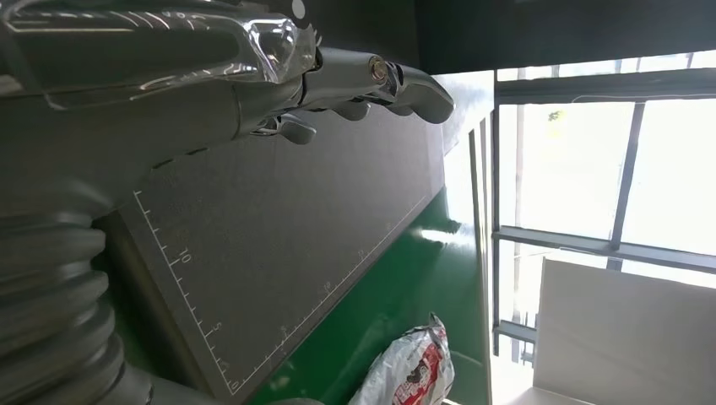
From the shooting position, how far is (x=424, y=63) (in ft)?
1.308

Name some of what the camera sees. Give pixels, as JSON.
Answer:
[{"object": "package", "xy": [406, 371]}]
